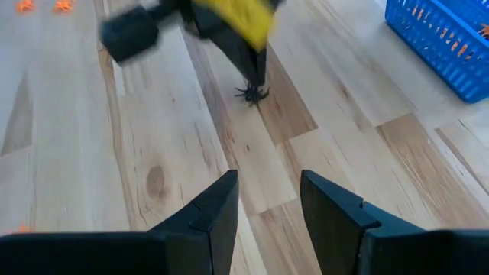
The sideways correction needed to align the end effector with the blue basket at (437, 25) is 15.0 centimeters to the right.
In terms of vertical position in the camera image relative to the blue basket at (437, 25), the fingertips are further down.
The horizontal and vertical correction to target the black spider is 0.6 centimeters to the left and 0.8 centimeters up.
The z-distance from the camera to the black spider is 24.7 centimeters.
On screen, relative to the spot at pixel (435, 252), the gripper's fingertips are higher.
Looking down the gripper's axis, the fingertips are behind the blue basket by 13.4 centimeters.
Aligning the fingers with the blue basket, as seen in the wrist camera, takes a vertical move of 7.1 centimeters up.
